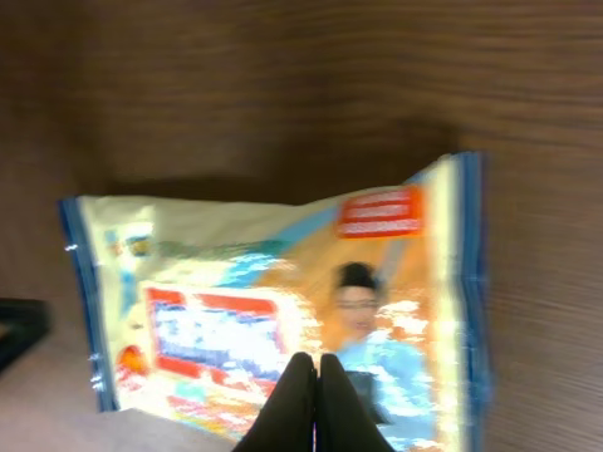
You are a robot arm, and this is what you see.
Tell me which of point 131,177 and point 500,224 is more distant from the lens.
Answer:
Point 131,177
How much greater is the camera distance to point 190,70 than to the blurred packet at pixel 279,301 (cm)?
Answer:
4.9 centimetres
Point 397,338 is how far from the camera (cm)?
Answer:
14.4 centimetres
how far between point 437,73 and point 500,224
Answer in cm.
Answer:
6.4 centimetres
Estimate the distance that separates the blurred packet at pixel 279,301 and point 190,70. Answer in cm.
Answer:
13.1 centimetres
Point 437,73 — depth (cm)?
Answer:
15.8 centimetres
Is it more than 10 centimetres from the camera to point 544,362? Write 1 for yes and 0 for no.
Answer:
1
